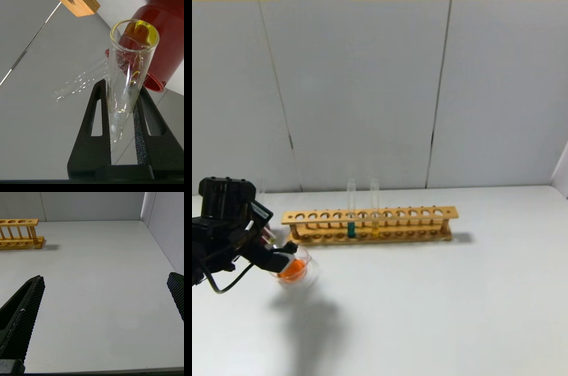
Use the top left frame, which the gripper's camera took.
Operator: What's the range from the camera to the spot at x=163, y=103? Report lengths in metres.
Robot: 0.562
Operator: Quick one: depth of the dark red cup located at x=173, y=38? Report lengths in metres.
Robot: 0.160
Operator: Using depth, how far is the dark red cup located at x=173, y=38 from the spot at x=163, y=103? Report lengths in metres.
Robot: 0.446
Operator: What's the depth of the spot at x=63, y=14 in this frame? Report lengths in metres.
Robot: 0.335
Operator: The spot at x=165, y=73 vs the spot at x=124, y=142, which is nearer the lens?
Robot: spot at x=165, y=73
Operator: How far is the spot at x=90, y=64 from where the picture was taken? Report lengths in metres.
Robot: 0.397
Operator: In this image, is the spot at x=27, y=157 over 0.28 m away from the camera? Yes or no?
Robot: yes
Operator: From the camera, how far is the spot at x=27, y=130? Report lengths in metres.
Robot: 0.388
